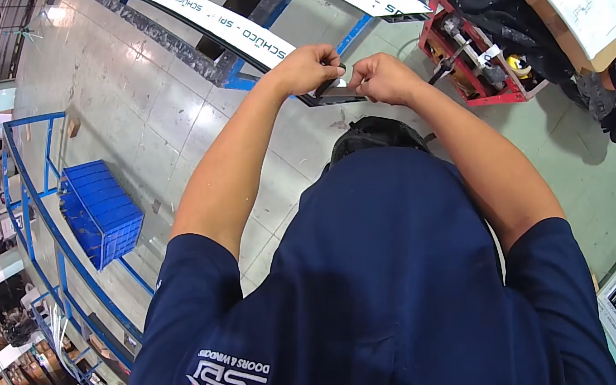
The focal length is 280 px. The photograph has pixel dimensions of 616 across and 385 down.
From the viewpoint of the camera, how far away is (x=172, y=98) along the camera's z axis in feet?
5.36

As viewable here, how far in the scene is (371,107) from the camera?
1.28 metres

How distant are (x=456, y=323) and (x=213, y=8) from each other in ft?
2.27

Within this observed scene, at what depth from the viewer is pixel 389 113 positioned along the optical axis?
1188mm

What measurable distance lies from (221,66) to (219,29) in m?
0.10

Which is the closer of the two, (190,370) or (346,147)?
(190,370)

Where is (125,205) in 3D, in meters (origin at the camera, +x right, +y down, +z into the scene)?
(-1.429, 0.080, 1.847)

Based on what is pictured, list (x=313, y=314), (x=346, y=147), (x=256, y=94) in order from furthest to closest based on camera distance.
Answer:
(x=346, y=147) → (x=256, y=94) → (x=313, y=314)

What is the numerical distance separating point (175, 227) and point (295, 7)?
4.398 ft

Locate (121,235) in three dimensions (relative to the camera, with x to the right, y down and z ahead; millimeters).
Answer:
(-1440, 306, 1789)

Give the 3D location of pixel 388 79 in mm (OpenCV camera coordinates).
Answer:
(119, -169, 378)

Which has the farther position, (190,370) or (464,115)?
(464,115)

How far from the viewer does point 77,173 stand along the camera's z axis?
5.633ft

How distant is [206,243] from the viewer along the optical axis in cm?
30.2

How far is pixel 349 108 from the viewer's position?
131.3cm

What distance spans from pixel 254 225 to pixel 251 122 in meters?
1.34

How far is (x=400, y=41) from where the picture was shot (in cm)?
116.8

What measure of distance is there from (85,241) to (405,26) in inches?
109.45

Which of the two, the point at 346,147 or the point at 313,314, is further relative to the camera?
the point at 346,147

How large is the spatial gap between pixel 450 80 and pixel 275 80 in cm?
101.0

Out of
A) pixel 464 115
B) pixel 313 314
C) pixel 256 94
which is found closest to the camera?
pixel 313 314

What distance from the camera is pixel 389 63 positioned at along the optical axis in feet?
1.24

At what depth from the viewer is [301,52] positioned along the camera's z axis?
1.303ft
